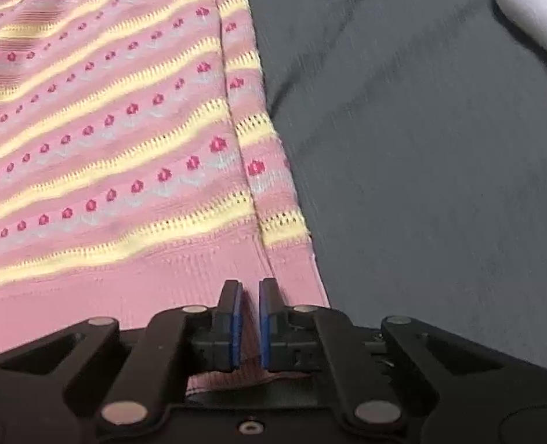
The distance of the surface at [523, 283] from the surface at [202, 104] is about 16 cm.
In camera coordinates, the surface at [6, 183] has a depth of 21 cm.
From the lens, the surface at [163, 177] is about 19 cm away.
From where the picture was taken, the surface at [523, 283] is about 14 cm away.
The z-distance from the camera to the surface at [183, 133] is 19 cm.
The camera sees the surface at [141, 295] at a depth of 17 cm.
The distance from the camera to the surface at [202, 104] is 19 cm.
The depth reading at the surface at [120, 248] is 18 cm.
